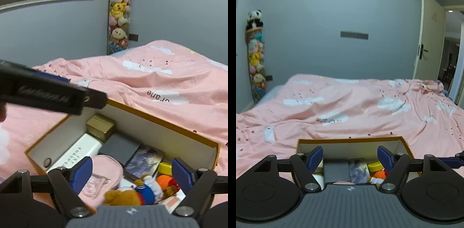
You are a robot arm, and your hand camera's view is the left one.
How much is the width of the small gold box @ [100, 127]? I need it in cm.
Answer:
6.7 cm
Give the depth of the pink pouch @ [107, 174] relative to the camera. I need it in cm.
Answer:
32.2 cm
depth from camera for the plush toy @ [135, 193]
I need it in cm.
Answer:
28.4 cm
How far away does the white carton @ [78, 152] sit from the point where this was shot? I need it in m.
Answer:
0.387 m
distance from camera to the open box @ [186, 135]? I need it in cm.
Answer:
33.9 cm
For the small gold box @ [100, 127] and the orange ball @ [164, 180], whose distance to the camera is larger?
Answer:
The small gold box
